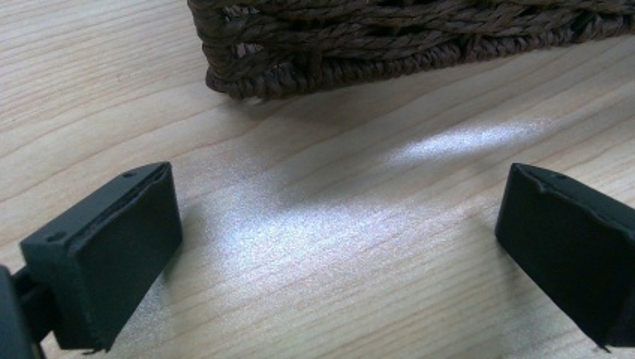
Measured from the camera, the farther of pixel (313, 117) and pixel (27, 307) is pixel (313, 117).
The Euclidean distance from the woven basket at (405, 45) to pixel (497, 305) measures 8.7 cm.
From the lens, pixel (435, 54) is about 11.7 cm away.
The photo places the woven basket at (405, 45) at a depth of 11.1 cm.
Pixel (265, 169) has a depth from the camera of 10.7 cm.
